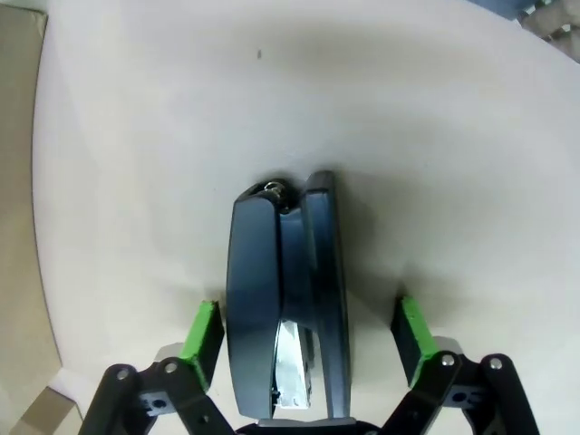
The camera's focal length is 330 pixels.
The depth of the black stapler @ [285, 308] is 0.120 m.
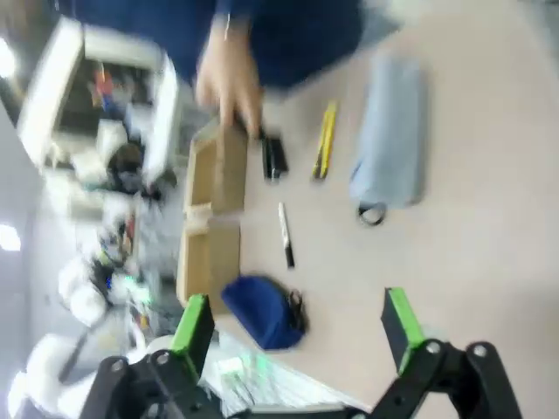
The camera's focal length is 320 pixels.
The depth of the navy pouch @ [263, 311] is 0.593 m.
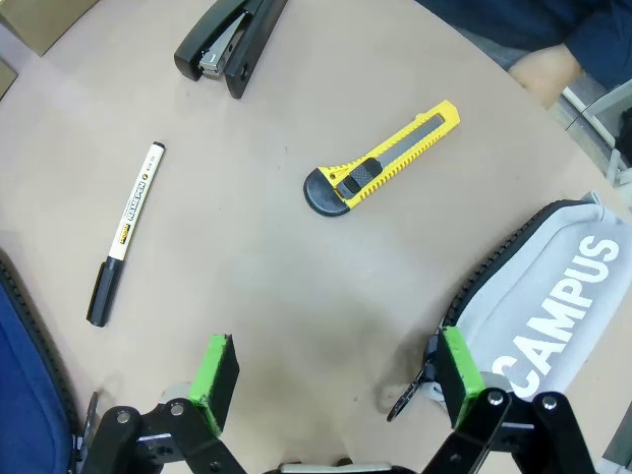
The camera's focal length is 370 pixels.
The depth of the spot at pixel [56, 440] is 0.177 m.
